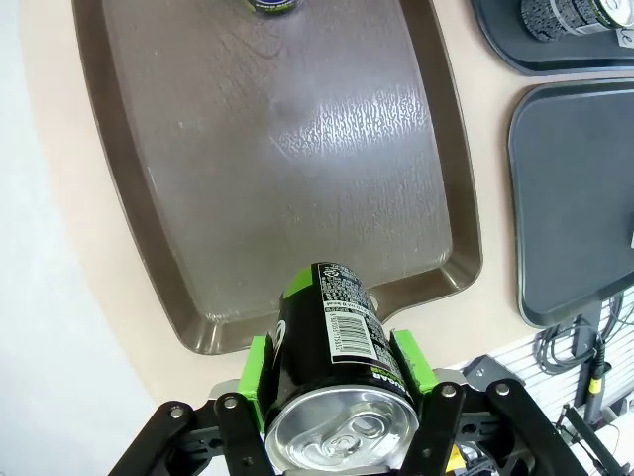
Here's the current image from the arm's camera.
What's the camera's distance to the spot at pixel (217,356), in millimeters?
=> ~350 mm
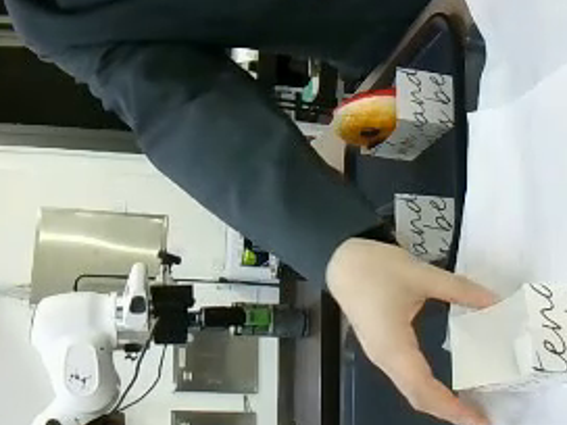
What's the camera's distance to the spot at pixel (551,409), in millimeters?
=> ~414 mm
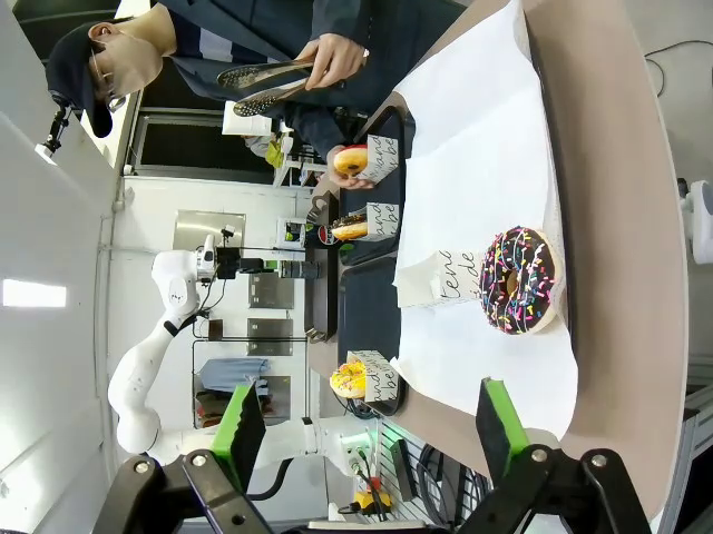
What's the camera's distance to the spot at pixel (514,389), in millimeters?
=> ~334 mm
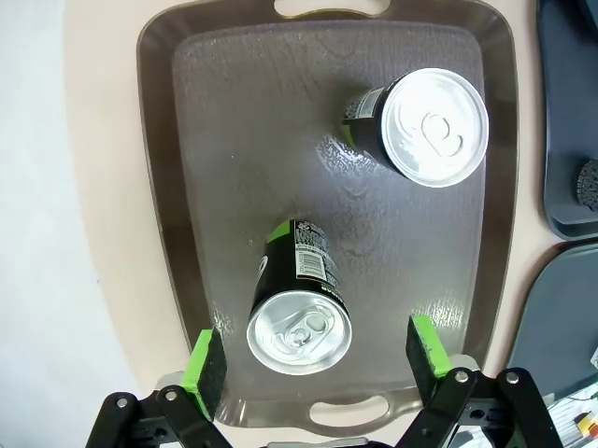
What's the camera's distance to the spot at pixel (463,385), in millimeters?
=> ~85 mm
